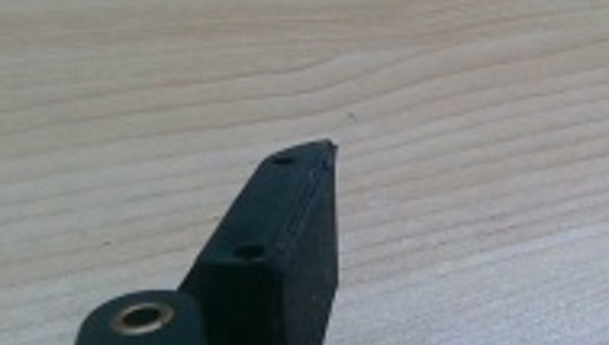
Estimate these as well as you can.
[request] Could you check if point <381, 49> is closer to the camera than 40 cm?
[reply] yes
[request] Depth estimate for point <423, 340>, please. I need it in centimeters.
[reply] 14.2 cm
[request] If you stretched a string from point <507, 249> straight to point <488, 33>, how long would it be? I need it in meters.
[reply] 0.085 m
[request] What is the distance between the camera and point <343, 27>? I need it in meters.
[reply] 0.215 m
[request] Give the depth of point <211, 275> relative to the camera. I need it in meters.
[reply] 0.073 m
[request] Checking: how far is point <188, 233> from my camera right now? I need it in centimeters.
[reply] 16.1 cm
